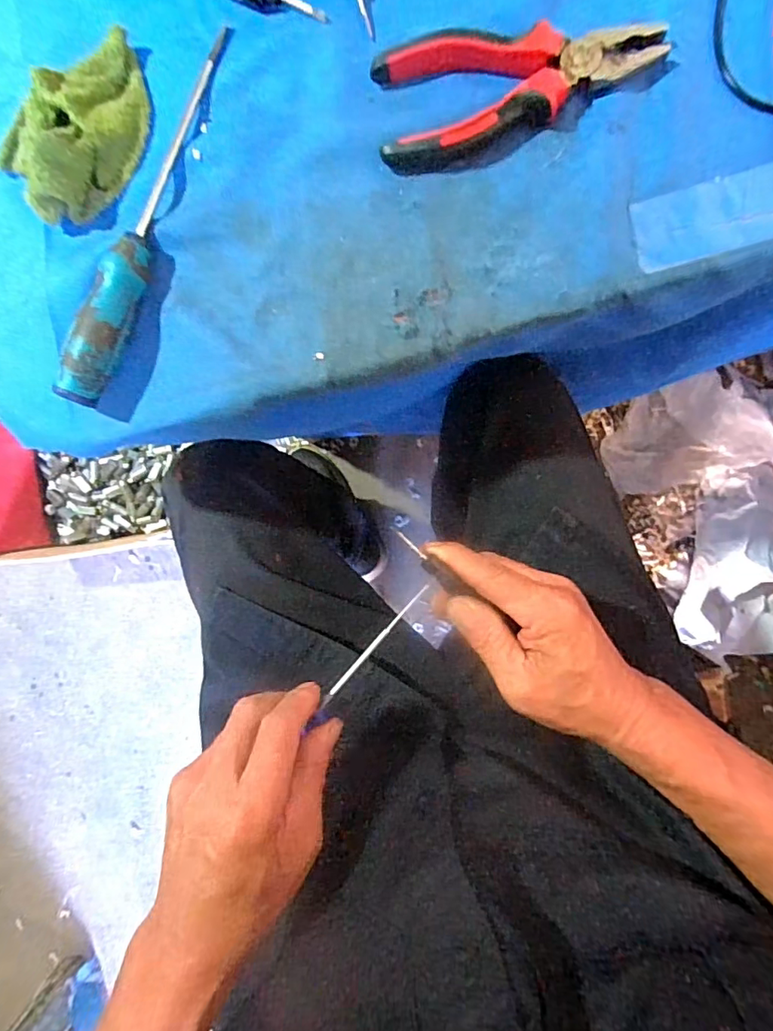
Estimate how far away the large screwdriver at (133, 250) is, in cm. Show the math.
Edges: (231, 29), (67, 400)
True span across the view ≈ 24.8 cm
Apparent span = √((231 − 67)² + (400 − 29)²) = 406 px
Focal length ≈ 530 px
Depth = focal length × true span ÷ apparent span = 530 × 24.8 ÷ 406 = 32.4 cm
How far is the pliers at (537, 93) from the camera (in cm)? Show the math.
Edges: (373, 81), (672, 45)
True span across the view ≈ 17.1 cm
Apparent span = √((672 − 373)² + (81 − 45)²) = 301 px
Depth = focal length × true span ÷ apparent span = 530 × 17.1 ÷ 301 = 30.1 cm
